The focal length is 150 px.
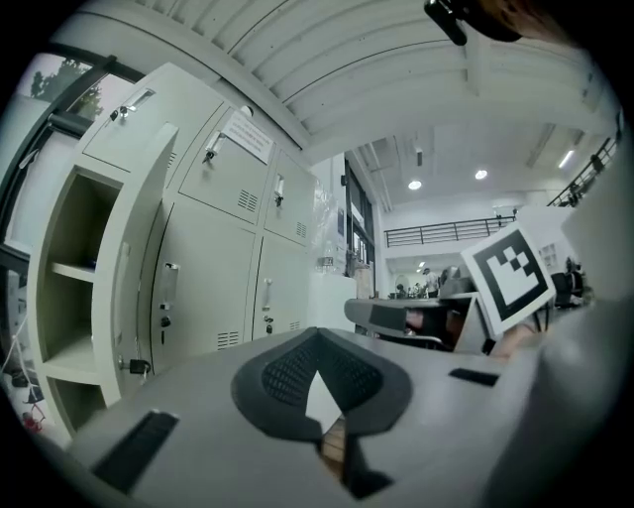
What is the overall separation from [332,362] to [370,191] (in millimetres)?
6109

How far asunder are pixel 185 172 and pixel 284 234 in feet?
1.34

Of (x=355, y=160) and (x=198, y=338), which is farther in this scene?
(x=355, y=160)

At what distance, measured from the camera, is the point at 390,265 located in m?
6.32

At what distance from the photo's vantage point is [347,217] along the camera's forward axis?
3.38m

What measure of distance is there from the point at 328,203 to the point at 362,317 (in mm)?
1062

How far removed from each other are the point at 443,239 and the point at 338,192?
5.58 meters

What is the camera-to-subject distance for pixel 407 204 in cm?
601.5

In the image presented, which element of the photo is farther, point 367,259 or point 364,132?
point 367,259

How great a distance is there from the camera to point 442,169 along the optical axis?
4.08m

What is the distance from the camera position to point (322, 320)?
683 mm

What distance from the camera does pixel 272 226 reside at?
0.56 metres

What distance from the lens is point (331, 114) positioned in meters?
1.25

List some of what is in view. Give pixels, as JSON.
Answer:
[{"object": "open door", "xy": [139, 249]}]

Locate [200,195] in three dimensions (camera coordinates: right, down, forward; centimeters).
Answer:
(-31.5, -15.9, 33.9)

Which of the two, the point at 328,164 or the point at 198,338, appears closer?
the point at 198,338

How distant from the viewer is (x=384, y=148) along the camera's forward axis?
12.926ft

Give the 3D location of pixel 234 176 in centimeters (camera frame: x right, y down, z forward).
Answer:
(-26.7, -25.6, 42.7)
